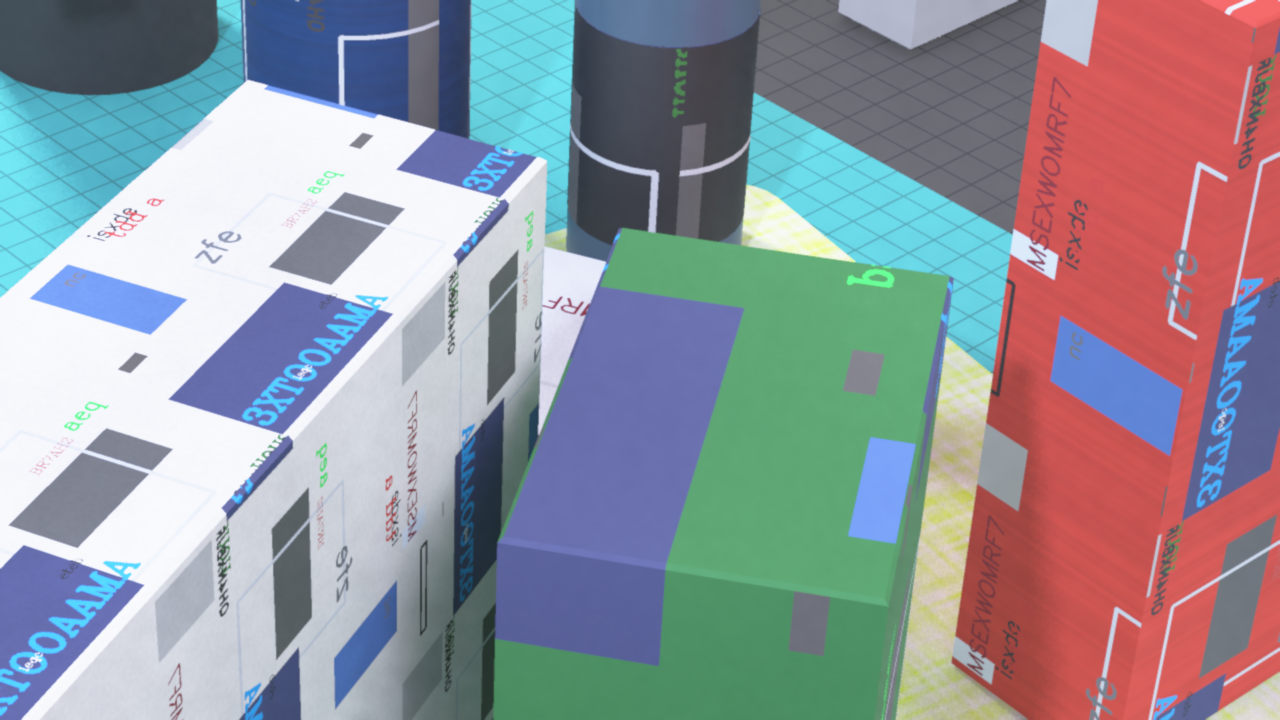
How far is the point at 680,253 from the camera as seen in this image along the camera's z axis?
52.3cm

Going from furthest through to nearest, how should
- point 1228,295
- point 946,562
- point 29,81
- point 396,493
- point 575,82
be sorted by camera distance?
point 29,81
point 575,82
point 946,562
point 1228,295
point 396,493

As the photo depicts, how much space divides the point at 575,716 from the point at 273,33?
37.5cm

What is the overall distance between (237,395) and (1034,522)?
11.09 inches

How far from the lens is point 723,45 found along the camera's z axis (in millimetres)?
784

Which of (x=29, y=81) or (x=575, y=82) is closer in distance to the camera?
(x=575, y=82)

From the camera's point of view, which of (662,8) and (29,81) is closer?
(662,8)

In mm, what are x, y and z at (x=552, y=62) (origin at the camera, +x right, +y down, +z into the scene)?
(-29, -98, 940)

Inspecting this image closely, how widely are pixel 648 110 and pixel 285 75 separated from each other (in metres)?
0.104

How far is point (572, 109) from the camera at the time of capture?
0.814 metres

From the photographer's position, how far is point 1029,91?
7.415 feet

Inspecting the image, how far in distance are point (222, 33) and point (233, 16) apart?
0.012 meters

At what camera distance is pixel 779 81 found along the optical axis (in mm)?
2255

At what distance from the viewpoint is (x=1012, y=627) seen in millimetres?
676

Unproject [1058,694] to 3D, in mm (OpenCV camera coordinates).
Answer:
(98, 79, 672)

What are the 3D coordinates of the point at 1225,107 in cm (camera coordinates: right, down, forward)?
(11.6, -5.0, 56.7)

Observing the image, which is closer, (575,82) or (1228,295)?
(1228,295)

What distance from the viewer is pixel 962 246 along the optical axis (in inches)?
33.86

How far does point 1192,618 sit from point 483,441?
0.233 metres

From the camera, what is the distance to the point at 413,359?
0.448m

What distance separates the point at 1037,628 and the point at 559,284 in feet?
0.571

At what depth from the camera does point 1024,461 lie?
0.652m

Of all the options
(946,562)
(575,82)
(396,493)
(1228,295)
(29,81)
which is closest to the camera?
(396,493)
